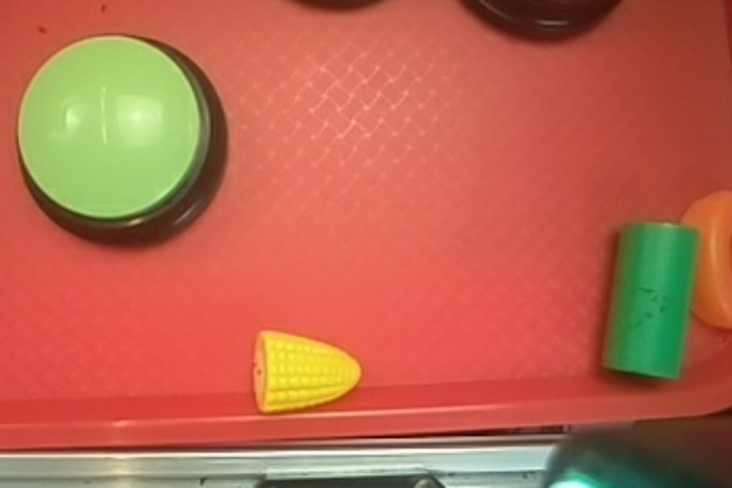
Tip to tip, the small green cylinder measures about 6.3 centimetres.
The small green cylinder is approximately 2.9 centimetres in width.
